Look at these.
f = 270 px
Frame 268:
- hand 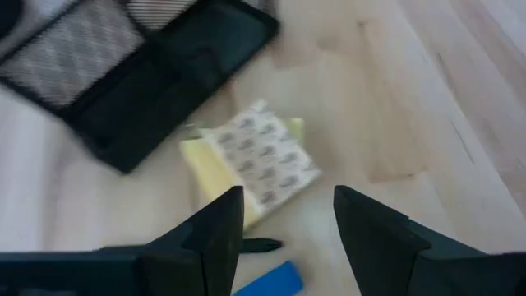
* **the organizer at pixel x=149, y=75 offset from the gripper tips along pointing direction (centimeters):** 17.5
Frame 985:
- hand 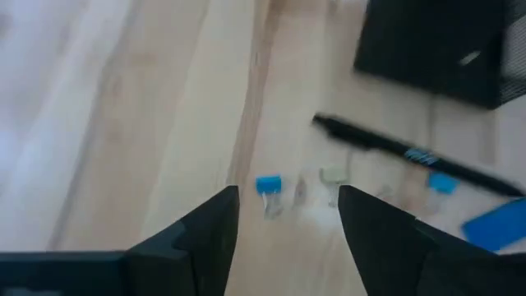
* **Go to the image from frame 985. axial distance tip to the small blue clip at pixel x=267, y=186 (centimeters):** 5.2
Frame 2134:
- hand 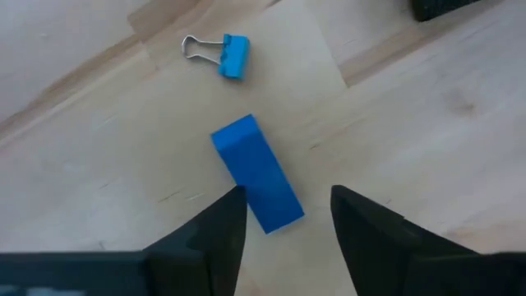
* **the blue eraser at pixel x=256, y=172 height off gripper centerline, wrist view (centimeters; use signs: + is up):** 1.3
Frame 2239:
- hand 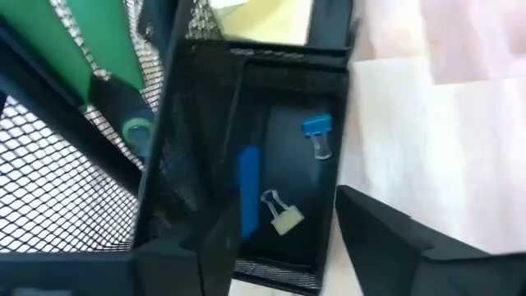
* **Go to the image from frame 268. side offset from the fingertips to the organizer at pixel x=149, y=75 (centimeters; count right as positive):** -12.6
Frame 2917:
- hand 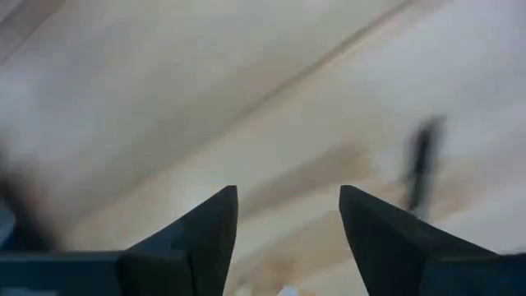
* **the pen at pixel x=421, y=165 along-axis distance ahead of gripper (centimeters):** 7.8
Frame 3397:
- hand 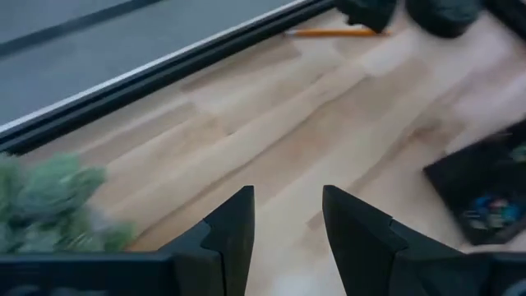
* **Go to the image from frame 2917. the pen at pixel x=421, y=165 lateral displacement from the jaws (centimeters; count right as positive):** 10.1
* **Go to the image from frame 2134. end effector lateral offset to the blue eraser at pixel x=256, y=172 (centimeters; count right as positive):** -1.3
